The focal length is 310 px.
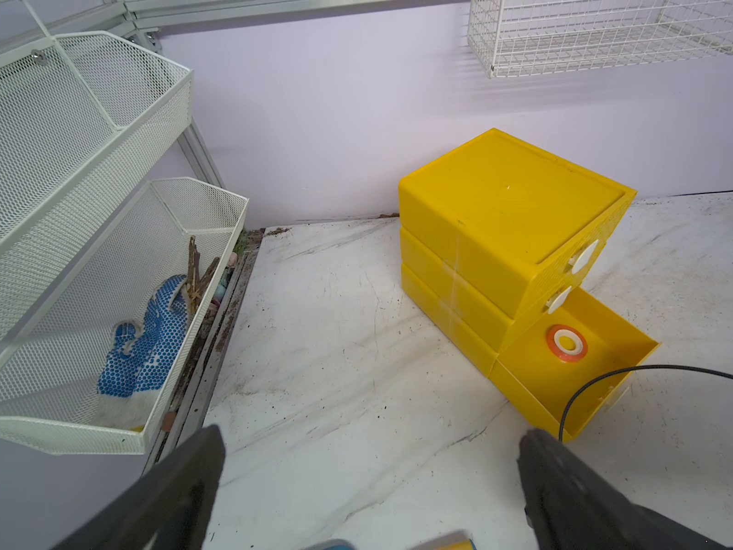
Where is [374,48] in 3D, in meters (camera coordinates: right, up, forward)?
(0.014, 0.332, 0.479)

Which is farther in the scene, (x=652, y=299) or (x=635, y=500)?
(x=652, y=299)

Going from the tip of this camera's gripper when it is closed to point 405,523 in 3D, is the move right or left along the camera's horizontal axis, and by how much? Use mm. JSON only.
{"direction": "right", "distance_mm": 43}

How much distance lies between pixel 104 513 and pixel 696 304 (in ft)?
2.38

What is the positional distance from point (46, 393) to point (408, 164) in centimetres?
59.6

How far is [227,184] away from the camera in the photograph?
671mm

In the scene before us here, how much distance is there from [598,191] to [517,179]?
87 mm

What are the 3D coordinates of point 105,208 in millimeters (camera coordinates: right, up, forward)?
(-226, 54, 272)

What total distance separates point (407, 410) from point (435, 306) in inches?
5.82

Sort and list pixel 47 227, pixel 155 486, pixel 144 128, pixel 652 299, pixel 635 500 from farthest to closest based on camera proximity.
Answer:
pixel 652 299 > pixel 635 500 > pixel 144 128 > pixel 47 227 > pixel 155 486

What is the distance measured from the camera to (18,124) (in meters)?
0.31

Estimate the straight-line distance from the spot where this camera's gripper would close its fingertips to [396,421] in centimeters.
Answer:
36.7

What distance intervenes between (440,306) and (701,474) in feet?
1.15

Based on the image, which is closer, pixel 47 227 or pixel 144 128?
pixel 47 227

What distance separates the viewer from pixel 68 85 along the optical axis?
1.162 ft

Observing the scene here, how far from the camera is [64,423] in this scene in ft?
0.84

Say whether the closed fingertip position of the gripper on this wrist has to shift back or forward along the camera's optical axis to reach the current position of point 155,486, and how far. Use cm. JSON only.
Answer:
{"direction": "back", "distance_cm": 2.6}

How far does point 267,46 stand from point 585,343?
0.65 m

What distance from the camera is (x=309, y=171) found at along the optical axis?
0.64m

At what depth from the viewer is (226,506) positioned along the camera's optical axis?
396 millimetres

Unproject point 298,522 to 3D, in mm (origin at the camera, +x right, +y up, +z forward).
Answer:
(-81, -278, 376)

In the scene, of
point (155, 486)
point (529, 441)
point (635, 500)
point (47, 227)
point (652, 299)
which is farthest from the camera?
point (652, 299)

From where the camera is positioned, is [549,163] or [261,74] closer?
[549,163]

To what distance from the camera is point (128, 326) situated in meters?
0.41

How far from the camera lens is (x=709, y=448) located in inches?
14.53

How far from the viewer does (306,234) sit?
698 mm

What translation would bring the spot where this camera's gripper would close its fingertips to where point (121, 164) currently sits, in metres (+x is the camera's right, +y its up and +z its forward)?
(-0.217, 0.140, 0.179)
